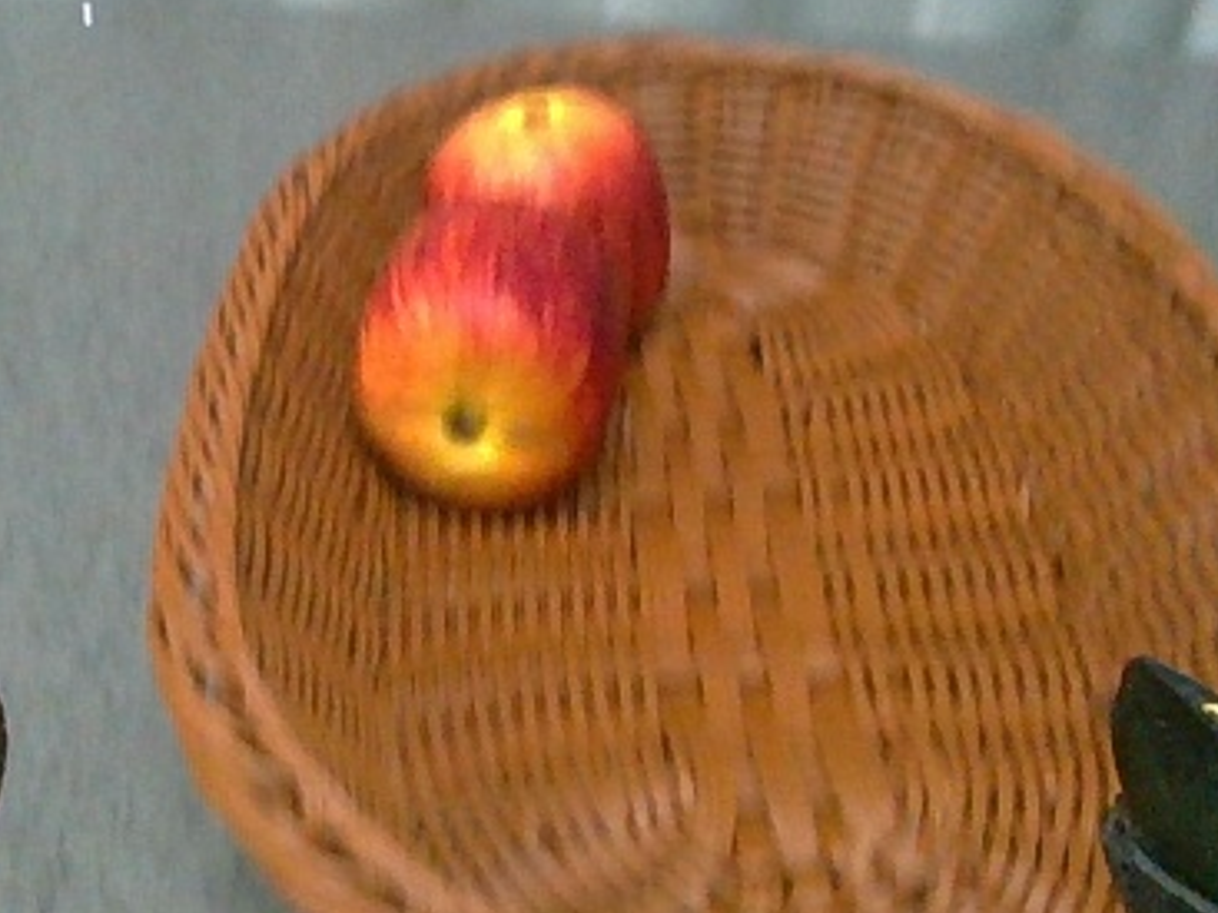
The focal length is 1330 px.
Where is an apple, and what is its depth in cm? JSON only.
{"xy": [496, 303], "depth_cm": 29.5}
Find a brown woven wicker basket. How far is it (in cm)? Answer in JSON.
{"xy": [695, 775], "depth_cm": 26.4}
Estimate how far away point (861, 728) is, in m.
0.271
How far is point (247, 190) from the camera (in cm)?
48.7
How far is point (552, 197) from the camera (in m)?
0.335
